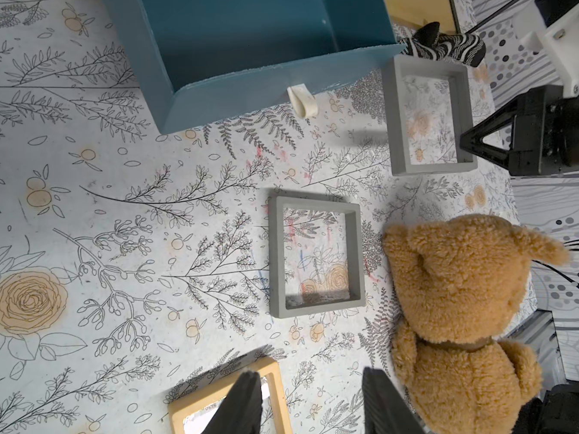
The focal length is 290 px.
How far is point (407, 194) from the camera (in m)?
0.426
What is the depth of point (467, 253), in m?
0.309
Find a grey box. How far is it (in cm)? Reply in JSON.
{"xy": [281, 202], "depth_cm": 29.9}
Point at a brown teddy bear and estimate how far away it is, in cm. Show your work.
Position in the image: (459, 262)
Endpoints: (435, 431), (483, 214)
Span in the image = √((483 − 435)² + (431 − 214)²) = 222 px
Physical span ≈ 23.8 cm
Distance = focal length × physical span ÷ span in the image = 290 × 23.8 ÷ 222 = 31.1 cm
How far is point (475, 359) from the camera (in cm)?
32.1
